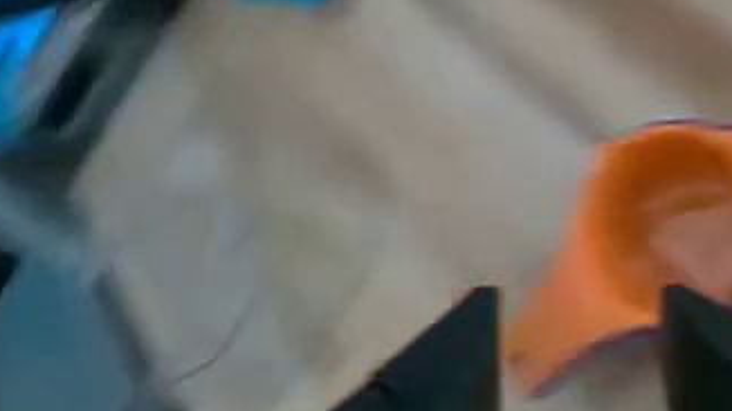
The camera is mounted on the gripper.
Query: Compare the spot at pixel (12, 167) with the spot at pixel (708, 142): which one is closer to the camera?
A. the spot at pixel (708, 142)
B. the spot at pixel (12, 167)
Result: A. the spot at pixel (708, 142)
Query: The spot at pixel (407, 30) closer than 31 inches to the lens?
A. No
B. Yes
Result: B. Yes
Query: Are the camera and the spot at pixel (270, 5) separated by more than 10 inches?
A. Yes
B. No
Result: A. Yes
